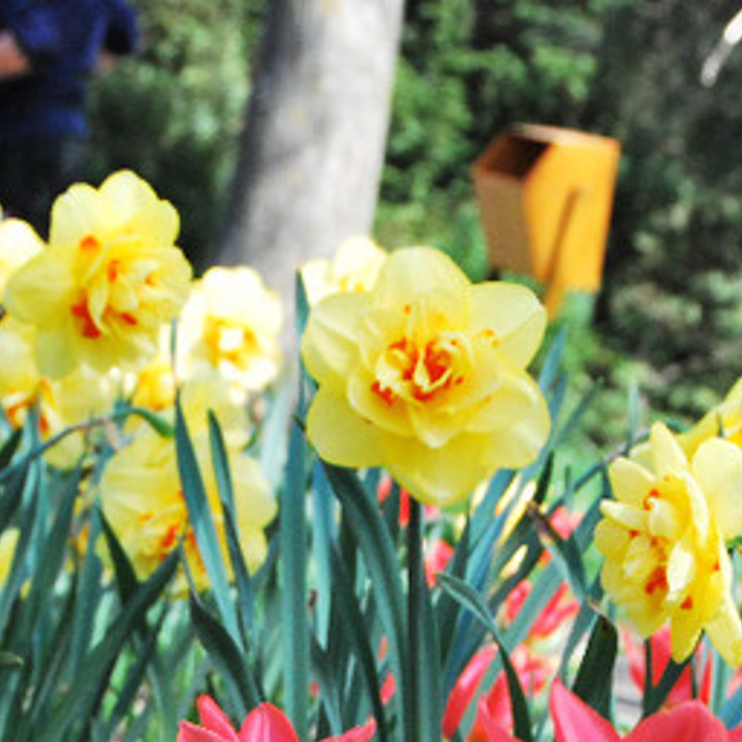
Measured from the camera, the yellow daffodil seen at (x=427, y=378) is 103.1 cm away.
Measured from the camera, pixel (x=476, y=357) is 103.8 cm away.
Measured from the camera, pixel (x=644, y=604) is 101.7 cm away.
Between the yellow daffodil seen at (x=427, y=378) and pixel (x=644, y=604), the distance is 10.5 cm.
